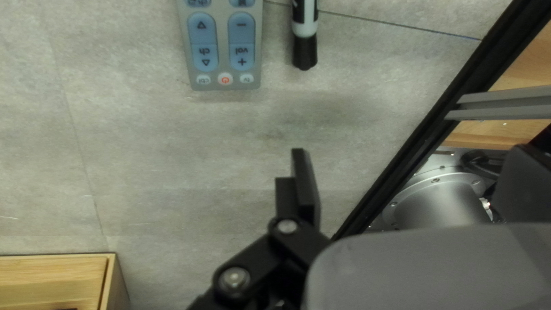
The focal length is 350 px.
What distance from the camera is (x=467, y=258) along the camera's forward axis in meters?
0.074

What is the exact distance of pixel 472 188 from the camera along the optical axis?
1.340ft

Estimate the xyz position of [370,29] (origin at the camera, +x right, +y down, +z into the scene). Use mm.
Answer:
(65, -86, 234)

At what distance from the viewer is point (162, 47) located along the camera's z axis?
8.96 inches

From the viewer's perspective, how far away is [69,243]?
413 mm

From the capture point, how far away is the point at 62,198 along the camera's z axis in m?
0.343

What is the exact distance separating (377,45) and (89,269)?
0.406 m

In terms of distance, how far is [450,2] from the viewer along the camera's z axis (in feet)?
0.739

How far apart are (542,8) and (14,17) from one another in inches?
12.39

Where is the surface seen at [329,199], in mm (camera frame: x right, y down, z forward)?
(63, 53, 404)

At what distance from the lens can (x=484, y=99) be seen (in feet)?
0.833

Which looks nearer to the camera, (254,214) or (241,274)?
(241,274)

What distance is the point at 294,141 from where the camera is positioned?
31.6 cm

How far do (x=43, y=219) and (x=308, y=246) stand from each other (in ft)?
1.221

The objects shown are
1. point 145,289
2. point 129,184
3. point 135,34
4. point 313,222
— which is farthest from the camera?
point 145,289

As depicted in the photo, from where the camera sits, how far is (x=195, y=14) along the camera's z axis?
0.623 ft

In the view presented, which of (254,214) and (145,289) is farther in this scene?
(145,289)

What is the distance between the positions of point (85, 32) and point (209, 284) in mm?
448

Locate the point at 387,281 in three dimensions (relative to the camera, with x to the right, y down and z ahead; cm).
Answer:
(2.3, 2.6, 7.0)

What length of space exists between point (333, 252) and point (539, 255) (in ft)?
0.145

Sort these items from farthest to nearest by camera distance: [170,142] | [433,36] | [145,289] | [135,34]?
[145,289], [170,142], [433,36], [135,34]

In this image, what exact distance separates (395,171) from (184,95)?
8.81 inches

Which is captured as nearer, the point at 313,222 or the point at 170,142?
the point at 313,222
